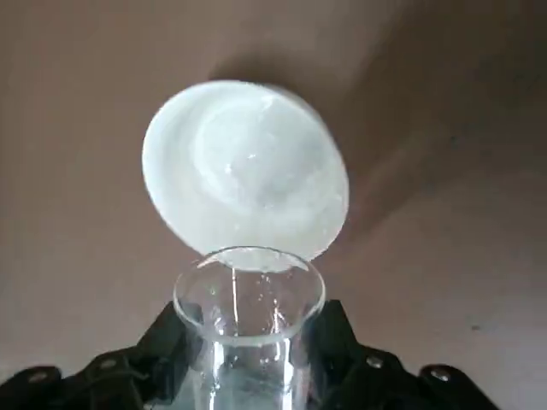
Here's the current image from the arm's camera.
Query: Assess if pixel (456, 155) is at a larger distance from the camera than the white bowl at (244, 166). (yes/no)
Result: no
Query: Tell me the distance from the viewpoint to pixel (425, 32). Report lengths in m. Roughly is fine.
Result: 0.16 metres
Query: distance from pixel (526, 133) to the white bowl at (244, 166), in m? Roughly is fine.
Result: 0.16 metres
Query: is pixel (388, 135) further away than 0.27 metres from cam
(yes/no)
Result: no
Query: How far back from the lens is pixel (255, 17), in m? Roughly is fine.
Result: 0.17 metres
